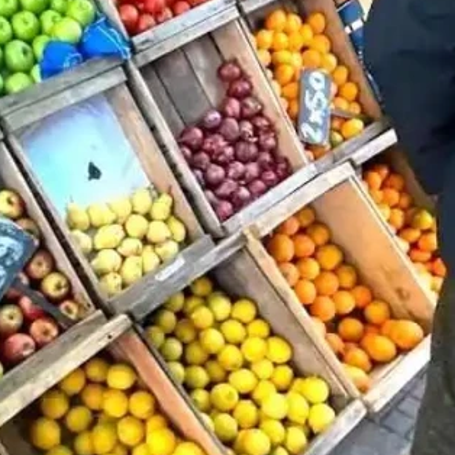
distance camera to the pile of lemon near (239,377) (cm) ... 238
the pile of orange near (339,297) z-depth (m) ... 2.60
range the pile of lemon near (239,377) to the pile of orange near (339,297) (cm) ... 37
